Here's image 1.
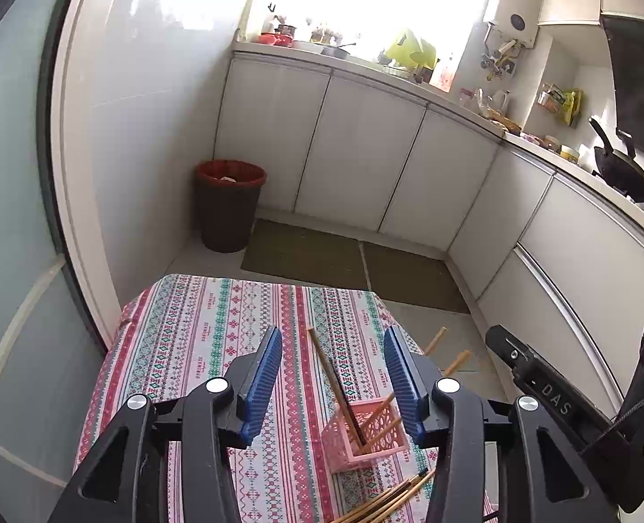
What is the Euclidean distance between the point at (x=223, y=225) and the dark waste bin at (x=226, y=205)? around 8.4 centimetres
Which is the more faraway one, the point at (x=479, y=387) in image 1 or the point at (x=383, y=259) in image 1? the point at (x=383, y=259) in image 1
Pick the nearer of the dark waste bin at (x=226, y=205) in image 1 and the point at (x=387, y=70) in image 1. the dark waste bin at (x=226, y=205) in image 1
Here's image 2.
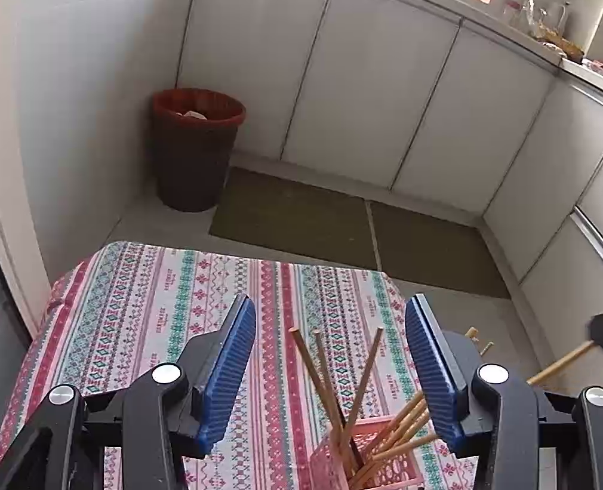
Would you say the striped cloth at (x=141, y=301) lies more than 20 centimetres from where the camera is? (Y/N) Y
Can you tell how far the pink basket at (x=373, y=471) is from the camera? around 30.9 centimetres
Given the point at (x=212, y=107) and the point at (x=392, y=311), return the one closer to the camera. the point at (x=392, y=311)
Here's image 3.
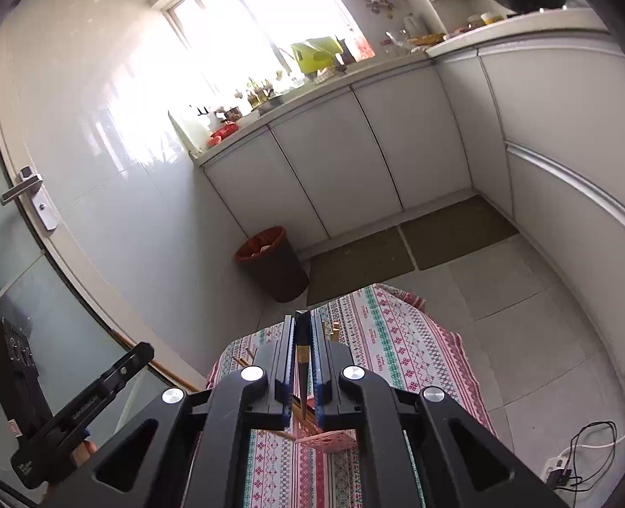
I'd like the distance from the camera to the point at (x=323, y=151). around 106.4 centimetres
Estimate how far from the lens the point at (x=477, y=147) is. around 83.6 centimetres
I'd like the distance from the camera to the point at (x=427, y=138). around 97.8 centimetres
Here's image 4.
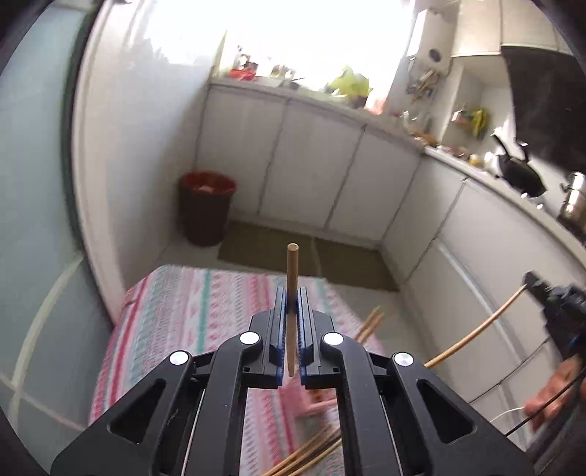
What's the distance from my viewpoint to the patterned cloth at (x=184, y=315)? around 42.4 centimetres
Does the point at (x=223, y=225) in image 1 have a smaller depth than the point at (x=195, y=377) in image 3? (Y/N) N
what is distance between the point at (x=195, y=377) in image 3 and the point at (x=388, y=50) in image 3 around 182.0 centimetres
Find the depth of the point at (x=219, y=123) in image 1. around 96.9 centimetres
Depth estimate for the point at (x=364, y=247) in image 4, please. around 140.9 centimetres
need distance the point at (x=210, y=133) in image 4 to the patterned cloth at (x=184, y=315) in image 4 around 89.9 centimetres
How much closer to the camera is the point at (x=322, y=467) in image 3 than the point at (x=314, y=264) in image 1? 79.5 centimetres
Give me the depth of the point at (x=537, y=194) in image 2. around 99.5 centimetres
